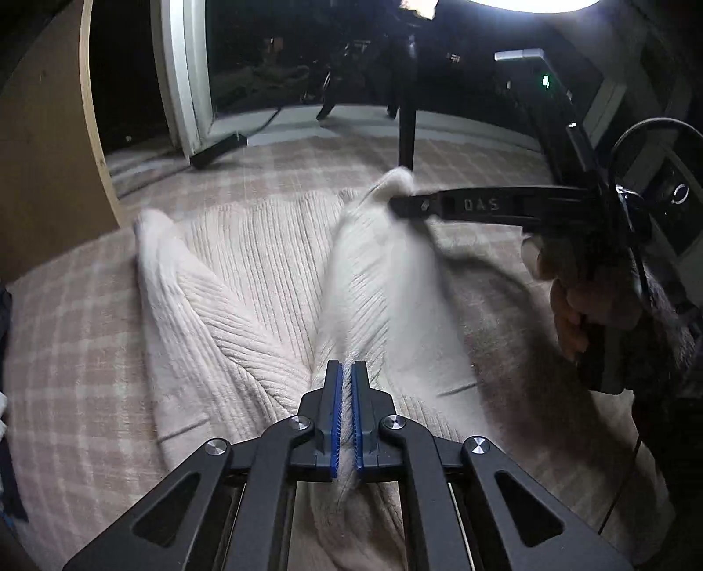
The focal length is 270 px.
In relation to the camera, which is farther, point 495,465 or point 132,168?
point 132,168

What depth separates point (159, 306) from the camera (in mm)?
151

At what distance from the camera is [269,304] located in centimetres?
19.4

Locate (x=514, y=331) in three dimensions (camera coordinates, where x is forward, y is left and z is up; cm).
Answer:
(20.8, -15.0, -3.4)

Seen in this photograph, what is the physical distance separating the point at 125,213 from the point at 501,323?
0.44 metres

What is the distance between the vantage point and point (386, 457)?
71mm

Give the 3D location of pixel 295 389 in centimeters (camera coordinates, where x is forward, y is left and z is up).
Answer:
(14.0, 2.9, -5.2)

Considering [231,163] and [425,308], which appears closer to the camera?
[425,308]

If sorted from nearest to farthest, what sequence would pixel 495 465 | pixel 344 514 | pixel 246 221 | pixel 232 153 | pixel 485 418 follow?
pixel 495 465
pixel 344 514
pixel 485 418
pixel 246 221
pixel 232 153

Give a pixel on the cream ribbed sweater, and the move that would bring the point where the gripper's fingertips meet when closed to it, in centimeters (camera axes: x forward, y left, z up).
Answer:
[264,281], offset (7.2, 6.4, 4.4)

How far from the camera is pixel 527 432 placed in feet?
0.52

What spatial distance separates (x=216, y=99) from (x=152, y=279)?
0.31 m

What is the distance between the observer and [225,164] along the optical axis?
0.971 feet

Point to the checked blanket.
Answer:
(70, 334)

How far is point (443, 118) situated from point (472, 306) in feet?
1.28

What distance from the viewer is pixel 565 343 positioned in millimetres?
129

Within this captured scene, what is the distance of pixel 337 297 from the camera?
0.16m

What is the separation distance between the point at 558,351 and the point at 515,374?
6.3 cm

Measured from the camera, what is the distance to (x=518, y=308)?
0.726 feet
